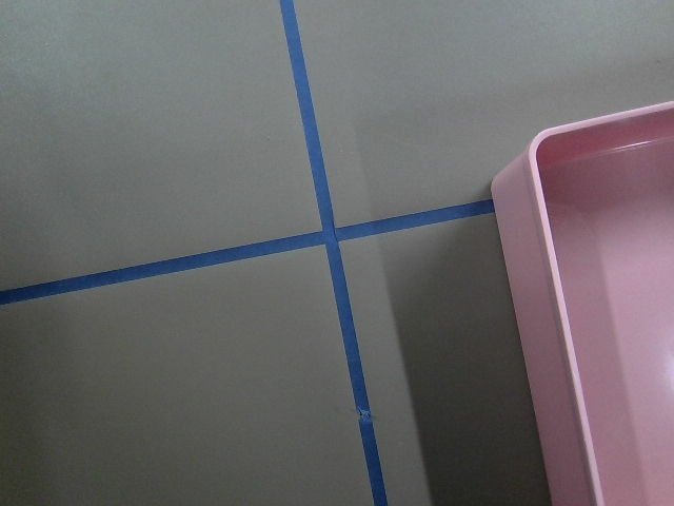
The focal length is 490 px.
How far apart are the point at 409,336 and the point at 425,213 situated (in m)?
0.09

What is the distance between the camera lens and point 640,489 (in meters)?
0.36

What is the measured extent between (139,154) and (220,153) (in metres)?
0.06

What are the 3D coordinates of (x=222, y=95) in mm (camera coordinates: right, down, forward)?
(-85, -118, 362)

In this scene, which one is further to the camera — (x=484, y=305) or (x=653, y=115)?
(x=484, y=305)

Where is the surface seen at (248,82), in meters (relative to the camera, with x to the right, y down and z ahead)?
(-0.066, -0.128, 0.361)

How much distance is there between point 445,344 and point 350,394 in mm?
80

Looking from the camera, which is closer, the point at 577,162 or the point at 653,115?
the point at 653,115

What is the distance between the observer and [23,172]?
364mm

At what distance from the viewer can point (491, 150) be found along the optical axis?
360 millimetres

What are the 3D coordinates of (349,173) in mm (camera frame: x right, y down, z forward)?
(9, -61, 361)

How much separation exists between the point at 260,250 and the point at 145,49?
0.17 metres

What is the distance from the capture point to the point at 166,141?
36.3 cm

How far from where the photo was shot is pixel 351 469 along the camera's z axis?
36.3 centimetres

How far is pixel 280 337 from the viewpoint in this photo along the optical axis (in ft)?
1.19

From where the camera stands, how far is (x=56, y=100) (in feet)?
1.19

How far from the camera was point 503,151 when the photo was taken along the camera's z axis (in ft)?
1.18

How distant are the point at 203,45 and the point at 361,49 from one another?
11.7cm

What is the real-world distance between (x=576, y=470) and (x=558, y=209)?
0.18m

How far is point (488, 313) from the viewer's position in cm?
36.1
